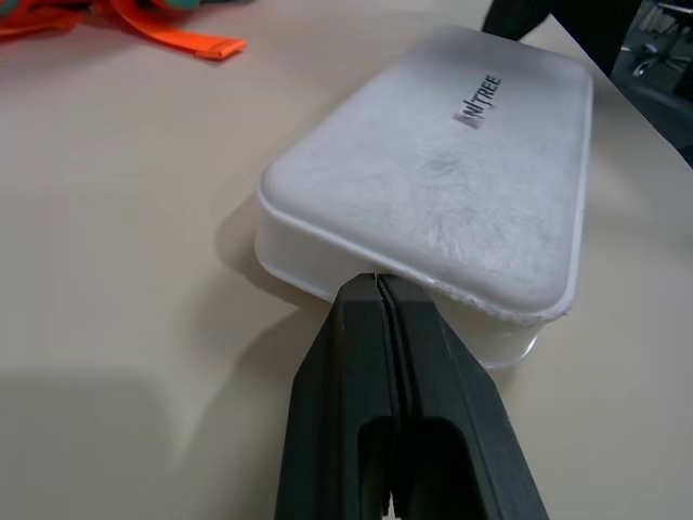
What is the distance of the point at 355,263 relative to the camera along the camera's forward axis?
10.1cm

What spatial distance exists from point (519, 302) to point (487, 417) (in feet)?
0.127

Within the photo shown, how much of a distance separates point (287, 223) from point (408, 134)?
55mm

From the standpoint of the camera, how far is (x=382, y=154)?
0.405ft

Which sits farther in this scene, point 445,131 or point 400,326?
point 445,131

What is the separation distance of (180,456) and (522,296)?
0.083m

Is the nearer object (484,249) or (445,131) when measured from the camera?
(484,249)

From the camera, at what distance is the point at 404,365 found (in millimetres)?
65

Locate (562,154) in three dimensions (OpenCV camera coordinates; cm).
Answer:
(7.2, -3.6, 14.0)

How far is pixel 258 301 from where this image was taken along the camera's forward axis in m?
0.123

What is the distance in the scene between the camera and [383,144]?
0.128 meters

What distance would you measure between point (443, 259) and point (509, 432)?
0.044 metres

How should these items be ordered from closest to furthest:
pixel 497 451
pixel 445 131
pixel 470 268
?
1. pixel 497 451
2. pixel 470 268
3. pixel 445 131

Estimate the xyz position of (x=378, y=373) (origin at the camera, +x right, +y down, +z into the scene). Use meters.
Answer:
(0.005, 0.017, 0.063)

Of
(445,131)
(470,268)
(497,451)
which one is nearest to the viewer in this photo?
(497,451)

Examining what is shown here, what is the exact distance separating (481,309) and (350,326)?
3.8 centimetres

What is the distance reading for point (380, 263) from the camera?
98 millimetres

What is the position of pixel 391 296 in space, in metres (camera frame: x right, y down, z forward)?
(0.008, 0.007, 0.079)

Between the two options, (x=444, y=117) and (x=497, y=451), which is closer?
(x=497, y=451)

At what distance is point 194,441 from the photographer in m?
0.093

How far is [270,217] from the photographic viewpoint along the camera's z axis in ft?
0.346

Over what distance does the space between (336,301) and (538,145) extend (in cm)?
10.3

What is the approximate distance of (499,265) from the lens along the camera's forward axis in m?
0.097
